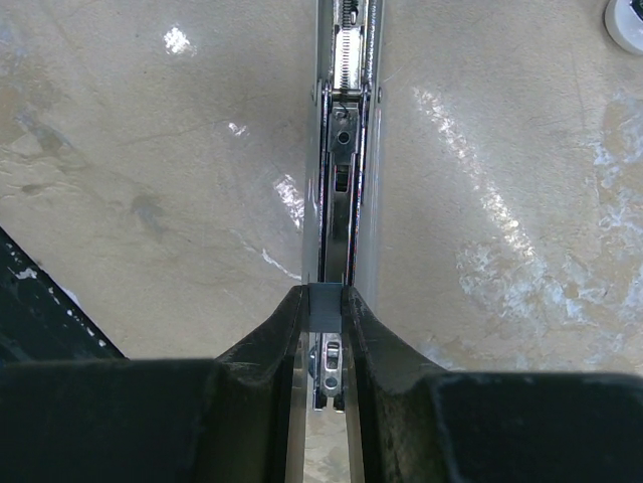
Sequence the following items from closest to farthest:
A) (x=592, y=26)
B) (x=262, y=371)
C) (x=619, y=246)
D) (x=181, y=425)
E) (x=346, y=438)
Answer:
1. (x=181, y=425)
2. (x=262, y=371)
3. (x=592, y=26)
4. (x=619, y=246)
5. (x=346, y=438)

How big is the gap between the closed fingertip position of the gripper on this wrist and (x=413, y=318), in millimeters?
68

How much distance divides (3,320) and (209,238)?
12.8cm

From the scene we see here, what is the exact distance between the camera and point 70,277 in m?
0.207

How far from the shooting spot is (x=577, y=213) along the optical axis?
0.576ft

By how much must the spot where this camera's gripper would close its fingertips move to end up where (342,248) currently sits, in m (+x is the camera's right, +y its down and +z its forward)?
(0.007, -0.018, 0.011)

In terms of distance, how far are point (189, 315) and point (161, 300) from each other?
17 millimetres

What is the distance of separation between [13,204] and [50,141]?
0.041 m

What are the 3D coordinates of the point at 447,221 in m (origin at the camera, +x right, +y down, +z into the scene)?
(0.054, -0.012, 0.182)

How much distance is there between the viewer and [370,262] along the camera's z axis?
7.51 inches

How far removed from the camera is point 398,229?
185mm

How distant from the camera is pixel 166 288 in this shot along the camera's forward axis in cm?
20.4

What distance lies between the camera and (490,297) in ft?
0.627

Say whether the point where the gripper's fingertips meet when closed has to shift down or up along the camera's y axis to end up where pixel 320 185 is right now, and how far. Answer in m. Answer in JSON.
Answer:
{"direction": "up", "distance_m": 0.042}

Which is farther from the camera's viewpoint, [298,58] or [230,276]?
[230,276]

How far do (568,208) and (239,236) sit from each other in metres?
0.152

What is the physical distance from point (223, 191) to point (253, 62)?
58 mm

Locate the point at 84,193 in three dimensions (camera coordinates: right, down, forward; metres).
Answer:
(-0.120, -0.026, 0.192)

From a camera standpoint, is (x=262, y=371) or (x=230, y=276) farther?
(x=230, y=276)

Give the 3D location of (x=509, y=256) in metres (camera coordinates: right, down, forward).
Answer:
(0.084, 0.004, 0.184)

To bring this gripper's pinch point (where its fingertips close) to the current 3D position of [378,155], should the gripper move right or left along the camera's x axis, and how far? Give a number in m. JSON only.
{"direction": "right", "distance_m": 0.023}

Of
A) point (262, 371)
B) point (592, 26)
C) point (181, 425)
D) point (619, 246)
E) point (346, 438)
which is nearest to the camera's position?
point (181, 425)

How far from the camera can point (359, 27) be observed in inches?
5.62

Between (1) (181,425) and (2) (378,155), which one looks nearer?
(1) (181,425)

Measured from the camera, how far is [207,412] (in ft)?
0.117

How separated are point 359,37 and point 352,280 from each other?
92mm

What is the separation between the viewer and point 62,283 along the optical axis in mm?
208
